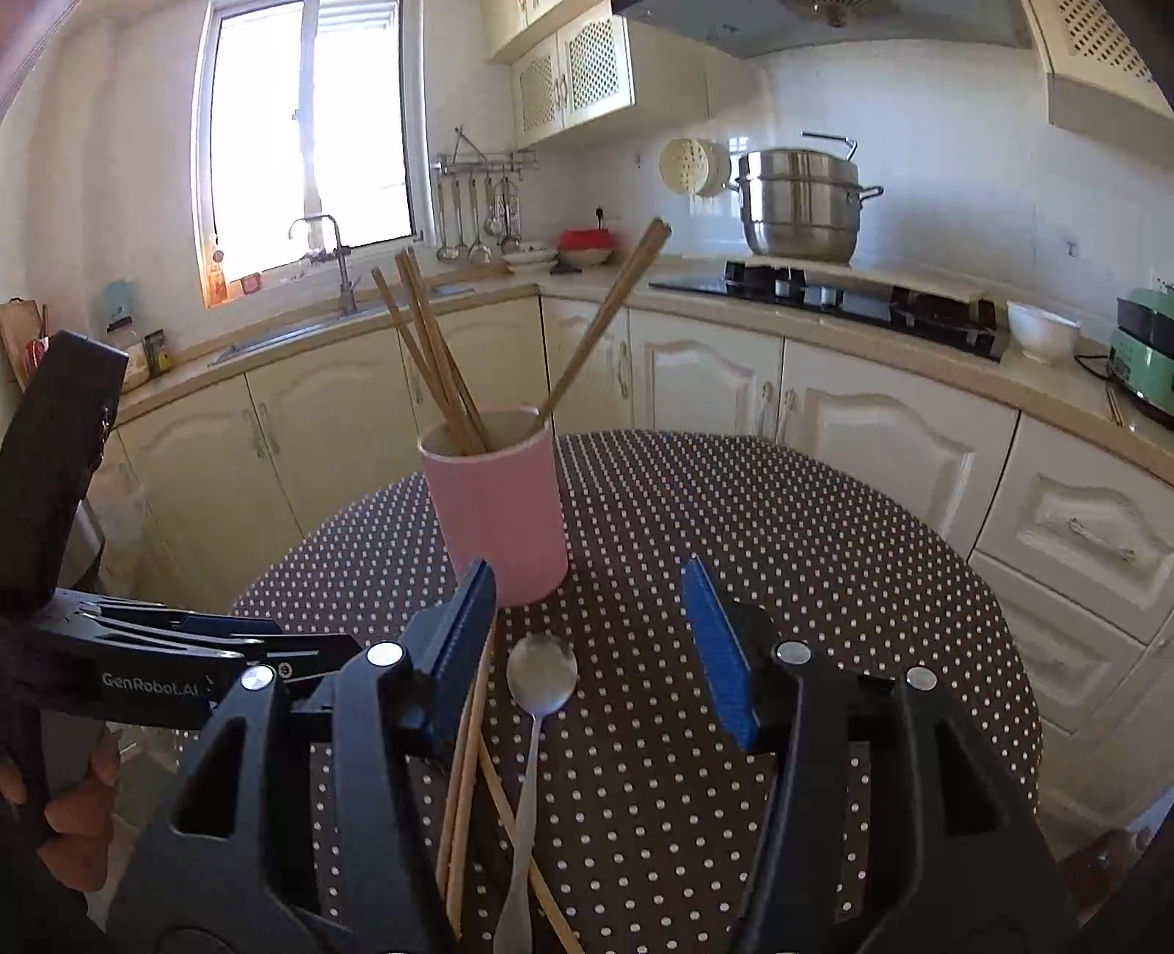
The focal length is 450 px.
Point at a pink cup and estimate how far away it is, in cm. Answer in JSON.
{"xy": [499, 505], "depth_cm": 24.0}
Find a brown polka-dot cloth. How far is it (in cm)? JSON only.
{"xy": [650, 803], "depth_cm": 15.3}
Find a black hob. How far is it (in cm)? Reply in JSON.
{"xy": [968, 326], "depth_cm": 58.6}
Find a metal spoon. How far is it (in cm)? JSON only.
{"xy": [540, 671], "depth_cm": 21.4}
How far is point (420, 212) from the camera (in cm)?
150.6
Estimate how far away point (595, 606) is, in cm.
27.0
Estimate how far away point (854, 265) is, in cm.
76.2
